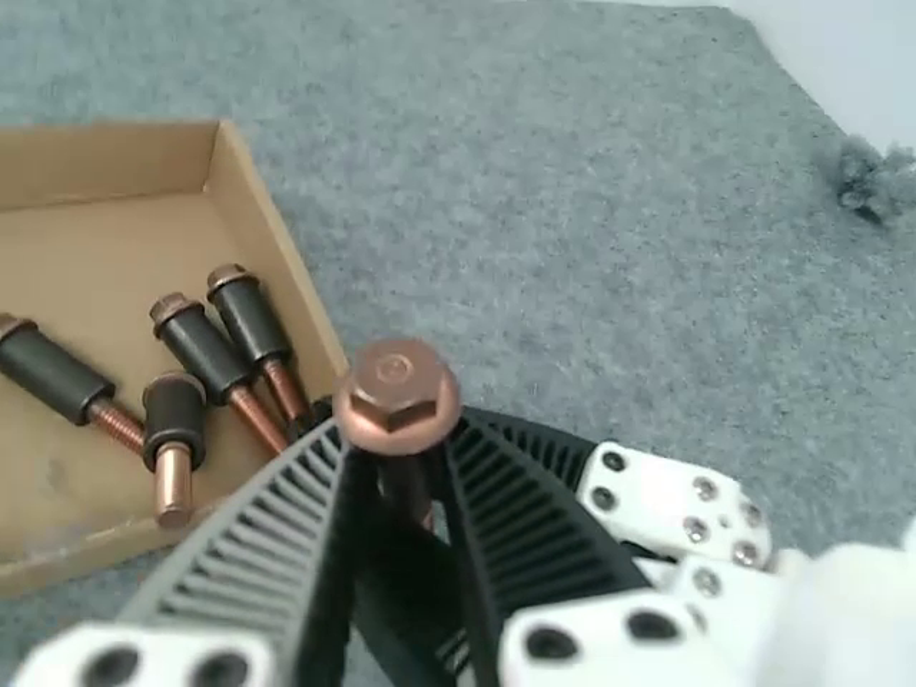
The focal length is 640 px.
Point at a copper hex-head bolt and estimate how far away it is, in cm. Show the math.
Location: (398, 397)
Edge pixels: (333, 408), (444, 438)
Size in the image = √((444 − 333)² + (438 − 408)²) = 115 px
True size ≈ 1.8 cm
Distance from the camera = focal length × true size ÷ size in the image = 640 × 1.8 ÷ 115 = 10.0 cm
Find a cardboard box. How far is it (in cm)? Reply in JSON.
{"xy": [122, 213], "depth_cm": 26.3}
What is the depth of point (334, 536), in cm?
9.0
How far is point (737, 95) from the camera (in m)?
0.518
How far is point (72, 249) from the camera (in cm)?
24.6
